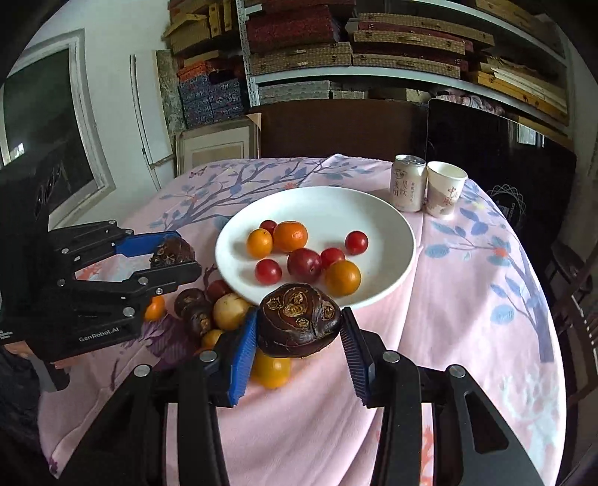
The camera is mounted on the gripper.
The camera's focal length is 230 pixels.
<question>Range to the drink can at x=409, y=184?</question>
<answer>332 mm</answer>
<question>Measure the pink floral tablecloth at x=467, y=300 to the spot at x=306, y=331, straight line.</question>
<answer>218 mm</answer>
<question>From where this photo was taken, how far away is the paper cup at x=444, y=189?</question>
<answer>304 mm</answer>
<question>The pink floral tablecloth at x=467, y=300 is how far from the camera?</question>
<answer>211 mm</answer>
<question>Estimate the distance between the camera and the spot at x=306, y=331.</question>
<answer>103 mm</answer>
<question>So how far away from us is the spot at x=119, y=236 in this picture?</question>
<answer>146 mm</answer>
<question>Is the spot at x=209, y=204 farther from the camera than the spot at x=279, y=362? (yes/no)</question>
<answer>Yes</answer>
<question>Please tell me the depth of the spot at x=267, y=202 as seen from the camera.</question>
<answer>371 mm</answer>
